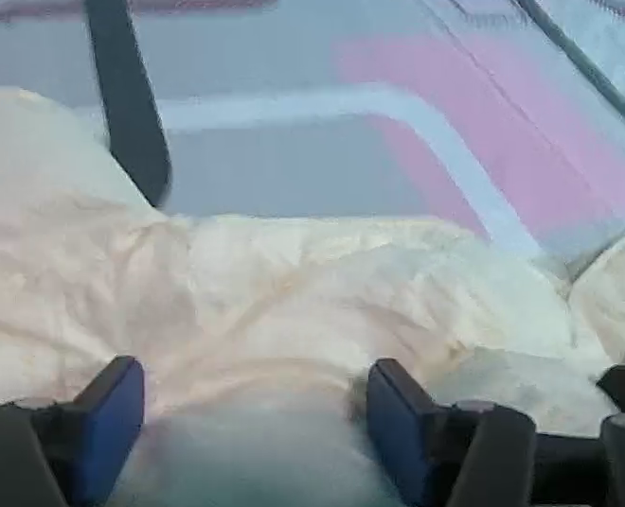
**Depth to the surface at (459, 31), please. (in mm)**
The depth is 427 millimetres.

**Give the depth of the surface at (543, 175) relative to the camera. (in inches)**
Its depth is about 13.5 inches.

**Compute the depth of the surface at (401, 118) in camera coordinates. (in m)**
Somewhere near 0.348 metres.

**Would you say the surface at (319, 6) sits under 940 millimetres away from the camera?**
Yes

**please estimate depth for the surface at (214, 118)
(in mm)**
About 317 millimetres.

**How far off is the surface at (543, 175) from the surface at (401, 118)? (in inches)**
3.0 inches or so.

